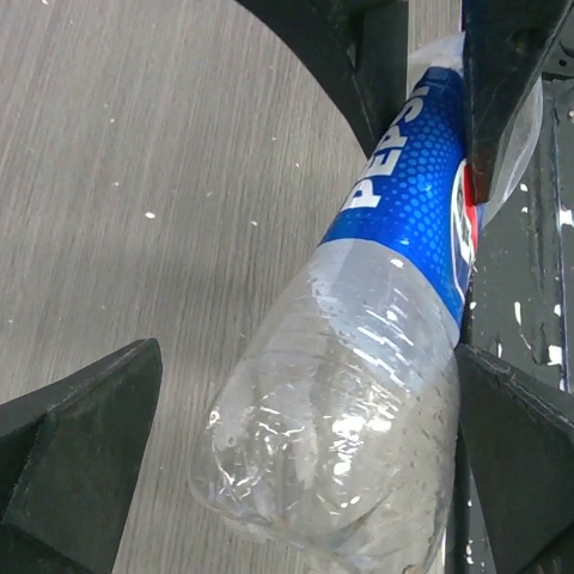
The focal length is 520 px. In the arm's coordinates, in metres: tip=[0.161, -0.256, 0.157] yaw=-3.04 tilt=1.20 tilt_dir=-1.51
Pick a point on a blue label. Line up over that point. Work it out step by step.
Blue label: at (407, 209)
Spot straight below the gripper: (302, 351)
Gap right in the image ≈ 0.024 m
Gap up in the image ≈ 0.032 m
Image right, in the arm's axes = (cos(yaw), sin(yaw)) = (cos(-3.04), sin(-3.04)) = (-0.995, -0.101)
Image up, in the arm's axes = (-sin(yaw), cos(yaw)) = (0.101, -0.995)
Move = gap right · image right + gap up · image up = 0.024 · (-0.995, -0.101) + 0.032 · (0.101, -0.995) = (-0.021, -0.034) m
Target = tip + move = (0.161, -0.256) + (-0.021, -0.034) = (0.140, -0.290) m
Distance to move = √((-0.021)² + (-0.034)²) = 0.040 m
Lined up before moving (within 0.02 m)? 0.040 ≥ 0.02, so no
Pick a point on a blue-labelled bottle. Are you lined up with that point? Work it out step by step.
Blue-labelled bottle: at (322, 465)
Spot straight below the gripper: (302, 351)
Gap right in the image ≈ 0.000 m
Gap up in the image ≈ -0.030 m
Image right, in the arm's axes = (cos(yaw), sin(yaw)) = (cos(-3.04), sin(-3.04)) = (-0.995, -0.101)
Image up, in the arm's axes = (-sin(yaw), cos(yaw)) = (0.101, -0.995)
Move = gap right · image right + gap up · image up = 0.000 · (-0.995, -0.101) + (-0.030) · (0.101, -0.995) = (-0.003, 0.030) m
Target = tip + move = (0.161, -0.256) + (-0.003, 0.030) = (0.158, -0.226) m
Distance to move = √((-0.003)² + 0.030²) = 0.030 m
Lined up (within 0.02 m)? 0.030 ≥ 0.02, so no
